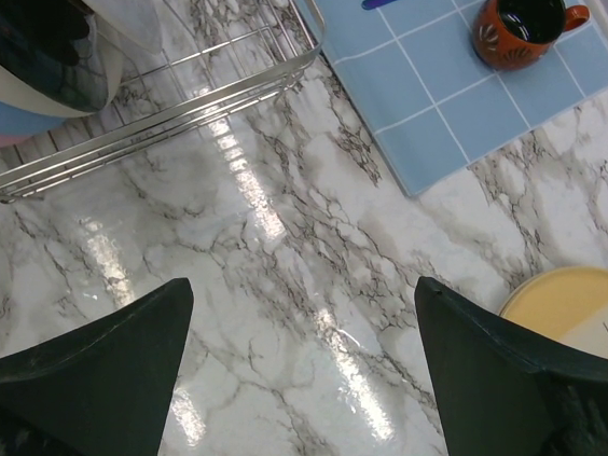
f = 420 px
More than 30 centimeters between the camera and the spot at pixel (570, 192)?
yes
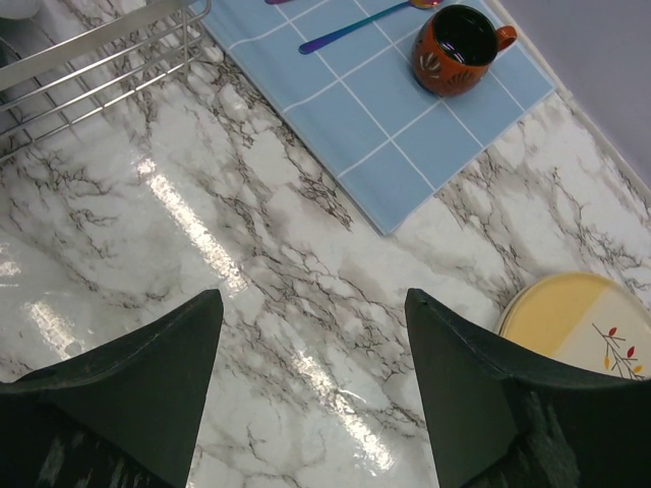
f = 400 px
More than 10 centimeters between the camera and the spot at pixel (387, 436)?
yes
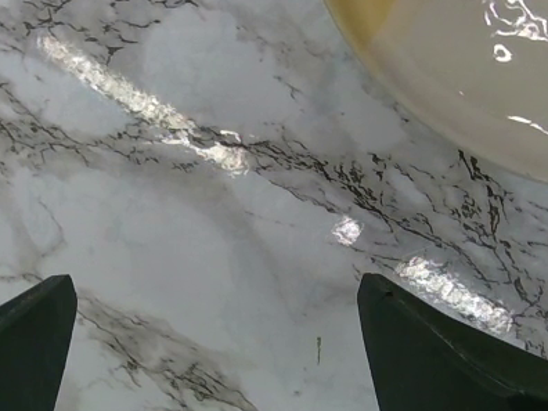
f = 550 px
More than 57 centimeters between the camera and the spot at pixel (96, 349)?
no
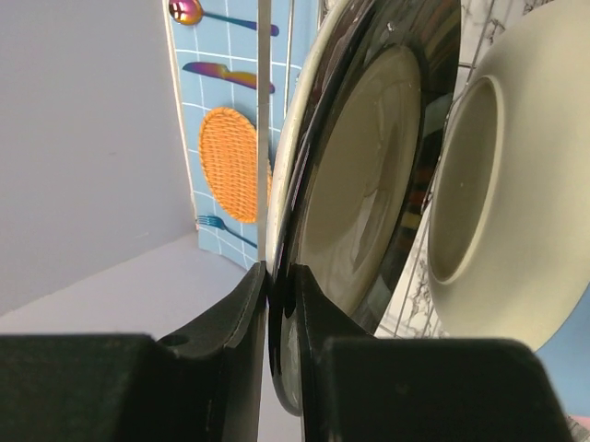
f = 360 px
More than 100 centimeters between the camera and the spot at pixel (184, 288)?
no
